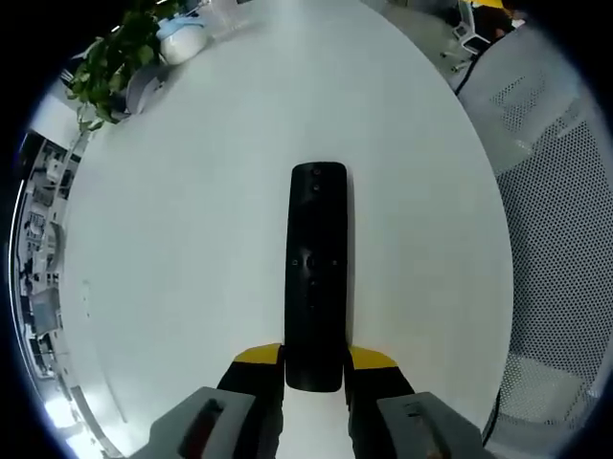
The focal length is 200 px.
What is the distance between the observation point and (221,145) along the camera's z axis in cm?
16.5

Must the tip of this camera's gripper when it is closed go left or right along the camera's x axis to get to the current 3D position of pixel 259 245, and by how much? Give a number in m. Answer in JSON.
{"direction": "left", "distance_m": 0.040}

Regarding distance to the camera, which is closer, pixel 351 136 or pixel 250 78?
pixel 351 136

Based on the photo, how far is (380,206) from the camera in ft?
0.452

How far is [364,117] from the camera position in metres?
0.151

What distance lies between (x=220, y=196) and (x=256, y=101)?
11.4 centimetres

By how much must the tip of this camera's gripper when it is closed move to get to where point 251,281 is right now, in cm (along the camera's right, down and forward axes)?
(-4.5, -2.3, 1.7)

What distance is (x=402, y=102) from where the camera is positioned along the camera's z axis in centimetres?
14.9

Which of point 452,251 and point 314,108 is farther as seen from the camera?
point 314,108

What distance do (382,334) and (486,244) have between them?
0.110 meters

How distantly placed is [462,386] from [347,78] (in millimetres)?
319

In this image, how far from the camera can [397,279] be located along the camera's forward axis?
0.423 feet

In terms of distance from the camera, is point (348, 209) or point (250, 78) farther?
point (250, 78)

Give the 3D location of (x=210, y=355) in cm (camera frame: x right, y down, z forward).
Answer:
(-9.2, 9.6, 13.7)

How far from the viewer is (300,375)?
107 millimetres

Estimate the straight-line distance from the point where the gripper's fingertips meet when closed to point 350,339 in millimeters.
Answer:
30

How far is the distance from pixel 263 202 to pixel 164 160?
16.2 cm

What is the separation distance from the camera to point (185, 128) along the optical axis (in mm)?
180

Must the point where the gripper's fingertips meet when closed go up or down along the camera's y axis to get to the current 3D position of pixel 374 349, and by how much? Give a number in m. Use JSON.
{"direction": "down", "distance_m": 0.024}

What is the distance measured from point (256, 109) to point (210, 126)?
56 millimetres

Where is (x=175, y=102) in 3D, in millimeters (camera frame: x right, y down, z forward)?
(-221, -222, 199)

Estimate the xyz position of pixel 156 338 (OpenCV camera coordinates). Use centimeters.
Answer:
(-17.0, 10.2, 14.6)

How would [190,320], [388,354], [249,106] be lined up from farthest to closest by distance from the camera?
[249,106]
[190,320]
[388,354]

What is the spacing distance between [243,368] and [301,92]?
23.1 centimetres

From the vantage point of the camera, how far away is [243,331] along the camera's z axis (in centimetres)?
13.7

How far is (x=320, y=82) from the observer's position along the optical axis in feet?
0.539

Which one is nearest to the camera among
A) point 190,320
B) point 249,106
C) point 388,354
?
point 388,354
